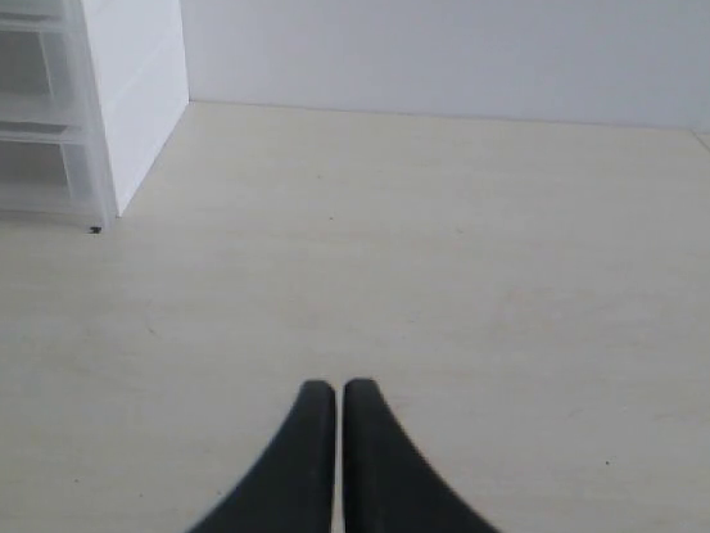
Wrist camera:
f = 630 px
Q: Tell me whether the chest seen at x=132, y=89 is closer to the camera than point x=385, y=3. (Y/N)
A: Y
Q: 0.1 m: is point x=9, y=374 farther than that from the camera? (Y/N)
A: Y
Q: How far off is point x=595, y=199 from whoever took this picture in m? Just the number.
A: 0.539
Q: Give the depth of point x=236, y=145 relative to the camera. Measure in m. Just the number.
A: 0.579
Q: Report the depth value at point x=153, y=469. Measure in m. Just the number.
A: 0.300
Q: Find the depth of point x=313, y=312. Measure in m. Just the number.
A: 0.397
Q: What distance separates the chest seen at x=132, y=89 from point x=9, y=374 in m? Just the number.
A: 0.248
